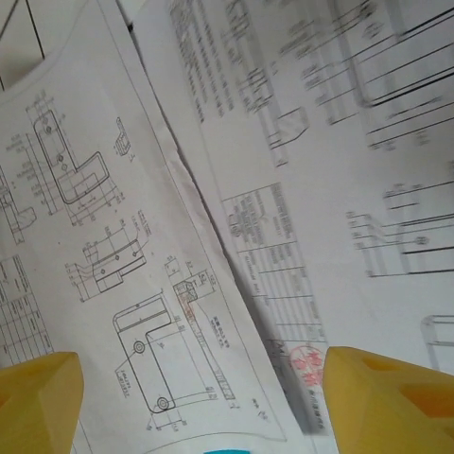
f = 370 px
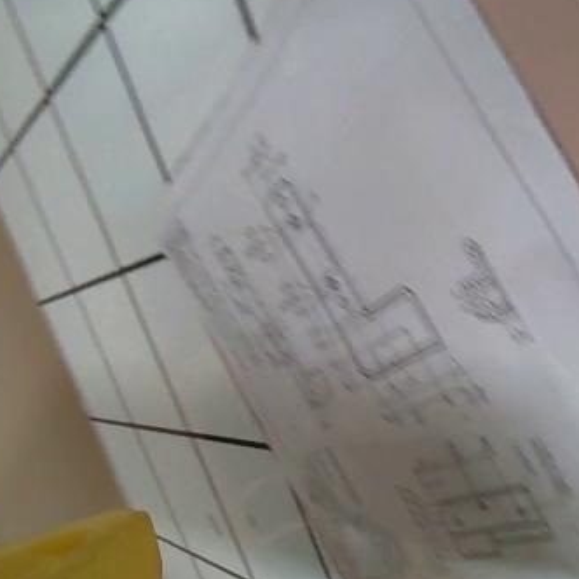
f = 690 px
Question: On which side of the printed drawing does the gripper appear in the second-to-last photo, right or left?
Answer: Left

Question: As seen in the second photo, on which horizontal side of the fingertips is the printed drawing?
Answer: Right

